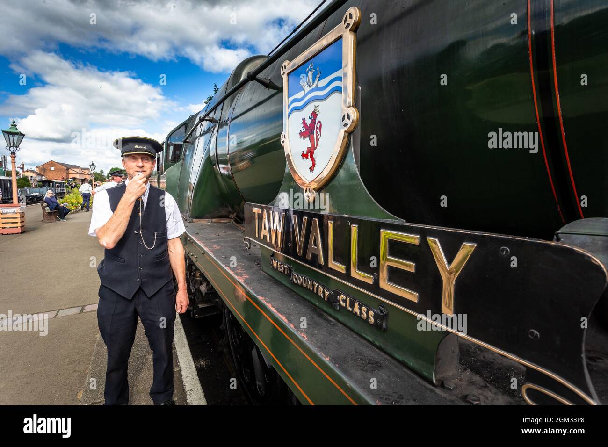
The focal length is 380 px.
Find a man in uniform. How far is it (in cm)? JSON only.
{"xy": [138, 270], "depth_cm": 233.1}
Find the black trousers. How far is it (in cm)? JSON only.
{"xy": [124, 338], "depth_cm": 235.4}
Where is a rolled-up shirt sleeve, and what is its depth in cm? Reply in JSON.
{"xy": [172, 218], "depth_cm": 252.3}
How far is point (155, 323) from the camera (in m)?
2.407
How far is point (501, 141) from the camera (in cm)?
125.5
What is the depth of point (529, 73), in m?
1.168
